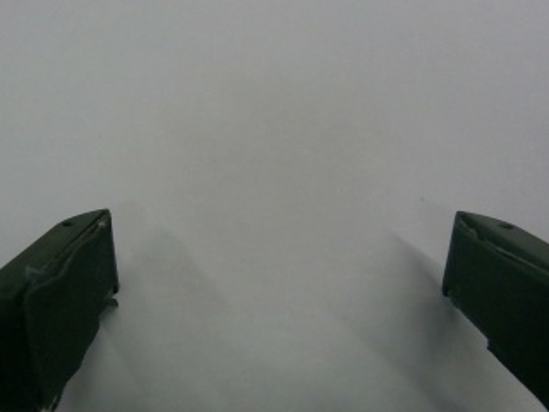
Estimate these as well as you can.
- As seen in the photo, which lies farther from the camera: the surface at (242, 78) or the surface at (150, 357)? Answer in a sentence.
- It would be the surface at (242, 78).
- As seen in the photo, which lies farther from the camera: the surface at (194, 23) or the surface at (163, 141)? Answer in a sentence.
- It would be the surface at (194, 23).
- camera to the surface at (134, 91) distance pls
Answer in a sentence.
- It's roughly 12.9 centimeters from the lens.
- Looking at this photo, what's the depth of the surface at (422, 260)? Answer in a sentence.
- Its depth is about 11.0 centimeters.
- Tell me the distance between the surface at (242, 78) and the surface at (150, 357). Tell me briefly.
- Just about 9.8 centimeters.
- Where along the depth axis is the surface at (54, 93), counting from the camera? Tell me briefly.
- Around 12.6 centimeters.
